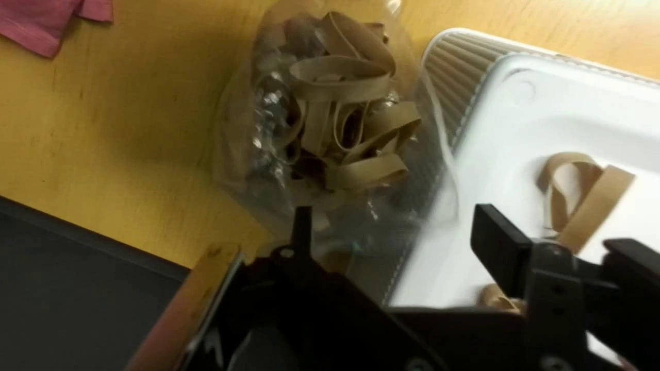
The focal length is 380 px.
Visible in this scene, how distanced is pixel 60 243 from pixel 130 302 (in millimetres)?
118

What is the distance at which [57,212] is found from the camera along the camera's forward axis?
1.501 ft

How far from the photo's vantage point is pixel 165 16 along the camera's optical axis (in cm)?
35.8

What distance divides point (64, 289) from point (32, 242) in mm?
76

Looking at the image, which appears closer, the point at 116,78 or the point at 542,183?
the point at 542,183

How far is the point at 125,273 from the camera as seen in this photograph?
47.1 centimetres

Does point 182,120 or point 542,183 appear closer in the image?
point 542,183

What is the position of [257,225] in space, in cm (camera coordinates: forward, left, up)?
(43.6, 8.3, -4.6)

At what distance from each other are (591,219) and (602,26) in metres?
0.211

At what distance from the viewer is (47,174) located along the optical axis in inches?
17.27

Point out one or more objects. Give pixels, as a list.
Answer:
- looped band (592, 200)

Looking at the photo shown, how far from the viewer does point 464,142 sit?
0.684ft

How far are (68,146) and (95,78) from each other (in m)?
0.090

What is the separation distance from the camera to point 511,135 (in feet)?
0.673

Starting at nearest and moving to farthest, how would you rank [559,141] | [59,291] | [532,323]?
[532,323]
[559,141]
[59,291]

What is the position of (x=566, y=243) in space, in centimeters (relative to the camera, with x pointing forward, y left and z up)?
(21.6, -13.5, -3.3)

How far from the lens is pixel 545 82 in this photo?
19.3cm

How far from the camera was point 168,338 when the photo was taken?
0.083 meters
